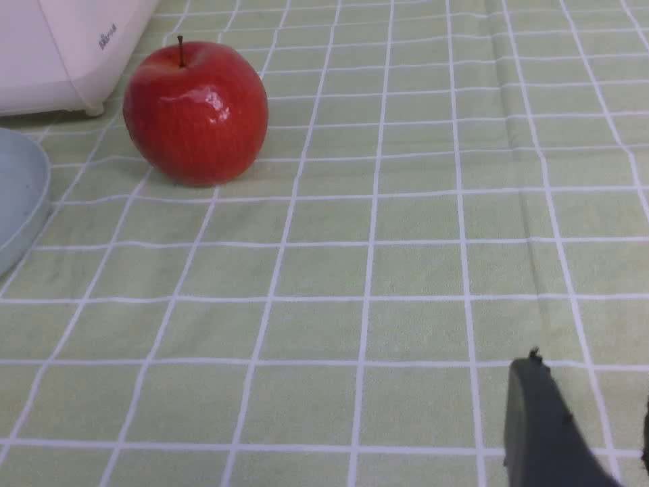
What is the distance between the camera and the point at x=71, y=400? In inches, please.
10.8 inches
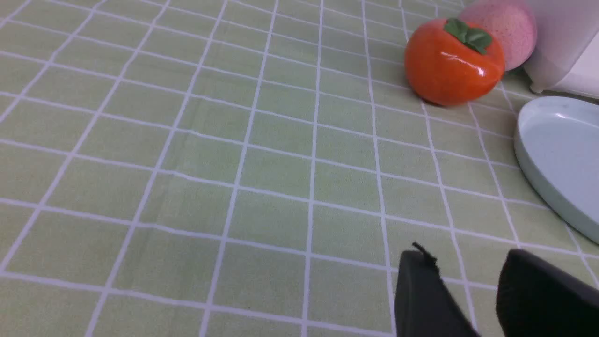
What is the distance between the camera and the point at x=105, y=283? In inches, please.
7.5 inches
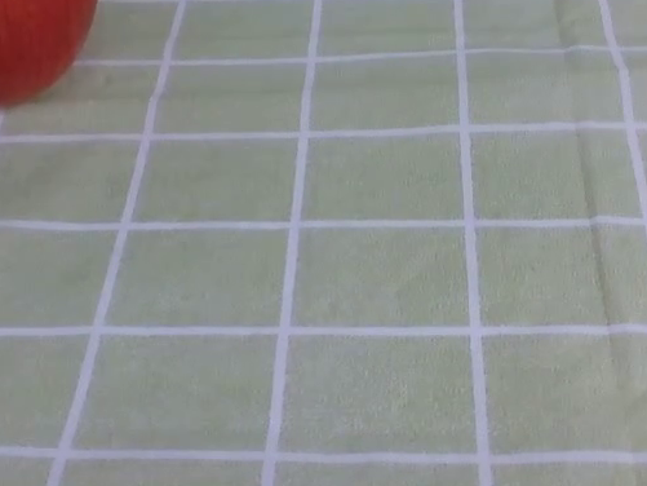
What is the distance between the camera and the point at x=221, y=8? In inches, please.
16.0 inches
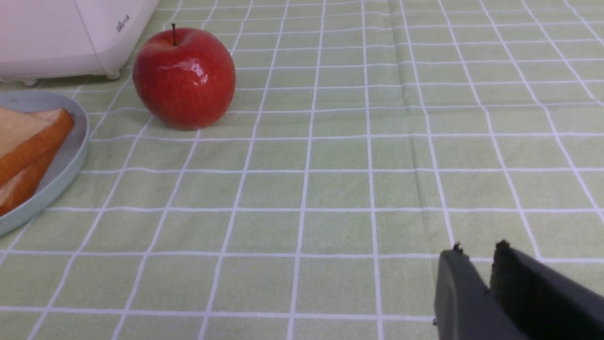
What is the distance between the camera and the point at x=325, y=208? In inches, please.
11.5 inches
